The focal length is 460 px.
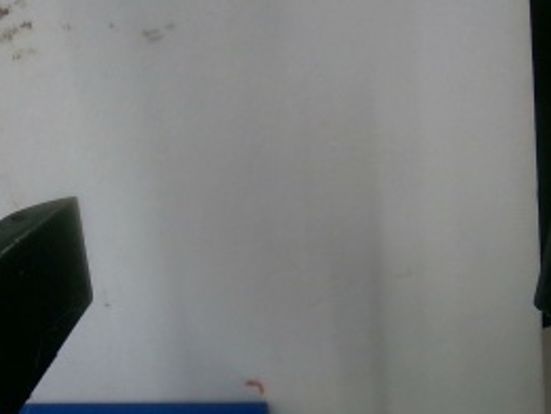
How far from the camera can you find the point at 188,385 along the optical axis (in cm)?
25.9

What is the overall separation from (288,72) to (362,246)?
0.09 m

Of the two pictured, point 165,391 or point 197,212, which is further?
point 165,391

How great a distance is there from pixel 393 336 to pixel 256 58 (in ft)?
0.50

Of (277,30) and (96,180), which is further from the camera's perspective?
(96,180)

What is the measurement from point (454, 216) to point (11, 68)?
230 millimetres

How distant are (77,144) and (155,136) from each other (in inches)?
1.70

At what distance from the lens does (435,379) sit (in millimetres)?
236

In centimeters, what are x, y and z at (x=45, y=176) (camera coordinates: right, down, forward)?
(-12.2, -1.6, 23.9)

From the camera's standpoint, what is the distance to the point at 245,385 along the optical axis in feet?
0.83

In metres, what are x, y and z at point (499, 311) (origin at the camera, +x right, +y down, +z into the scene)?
(0.107, 0.050, 0.222)

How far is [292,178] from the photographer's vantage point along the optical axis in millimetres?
220

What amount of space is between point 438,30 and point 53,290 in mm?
182

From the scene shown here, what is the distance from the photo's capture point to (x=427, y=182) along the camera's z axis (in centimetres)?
21.2

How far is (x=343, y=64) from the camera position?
0.670 ft

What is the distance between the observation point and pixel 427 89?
0.20 m

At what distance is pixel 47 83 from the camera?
226 mm

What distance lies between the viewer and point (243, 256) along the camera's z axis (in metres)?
0.23

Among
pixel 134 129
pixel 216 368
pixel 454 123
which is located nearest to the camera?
pixel 454 123

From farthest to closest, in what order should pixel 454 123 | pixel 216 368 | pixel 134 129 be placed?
1. pixel 216 368
2. pixel 134 129
3. pixel 454 123

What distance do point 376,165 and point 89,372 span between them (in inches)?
7.95

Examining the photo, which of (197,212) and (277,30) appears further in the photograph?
(197,212)

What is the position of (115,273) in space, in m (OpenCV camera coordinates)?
(-0.087, 0.036, 0.248)
